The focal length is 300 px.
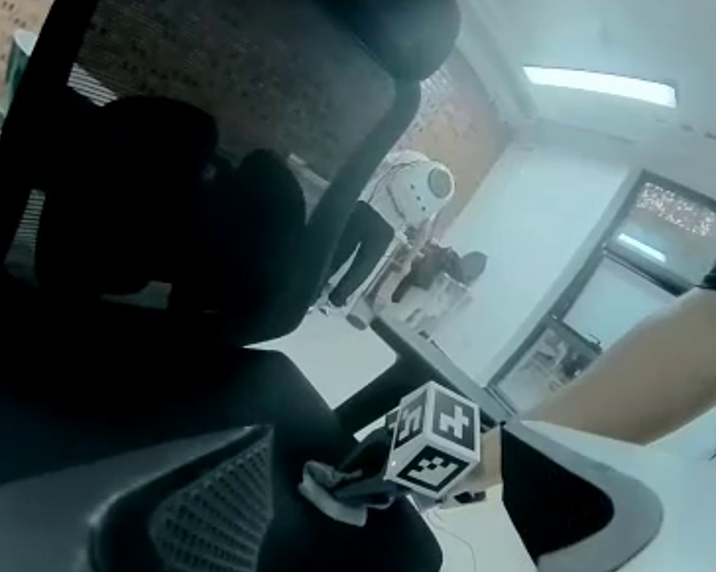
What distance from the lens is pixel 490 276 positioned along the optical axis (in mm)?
2611

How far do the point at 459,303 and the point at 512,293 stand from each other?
50.5 cm

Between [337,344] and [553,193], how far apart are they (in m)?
2.354

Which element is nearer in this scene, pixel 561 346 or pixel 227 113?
pixel 227 113

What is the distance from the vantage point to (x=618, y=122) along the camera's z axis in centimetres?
186.6

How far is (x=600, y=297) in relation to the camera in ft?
6.885

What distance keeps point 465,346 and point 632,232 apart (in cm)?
186.3

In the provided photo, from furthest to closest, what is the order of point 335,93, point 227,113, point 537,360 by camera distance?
point 537,360
point 335,93
point 227,113

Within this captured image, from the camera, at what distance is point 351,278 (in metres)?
2.097

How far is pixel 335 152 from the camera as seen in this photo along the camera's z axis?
0.416 m

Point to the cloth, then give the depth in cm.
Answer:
[333, 508], 31.0 cm

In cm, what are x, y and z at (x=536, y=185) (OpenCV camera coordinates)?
(171.8, -99.4, 251.2)

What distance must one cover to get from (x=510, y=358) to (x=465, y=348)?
0.427m

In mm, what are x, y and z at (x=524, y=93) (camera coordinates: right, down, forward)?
(1629, -1968, 2407)

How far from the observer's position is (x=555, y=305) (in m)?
2.276

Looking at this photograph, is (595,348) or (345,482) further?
(595,348)

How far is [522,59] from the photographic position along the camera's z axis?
6.509 feet

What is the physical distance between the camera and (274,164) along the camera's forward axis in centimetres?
36.6

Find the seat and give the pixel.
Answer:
[117,407]
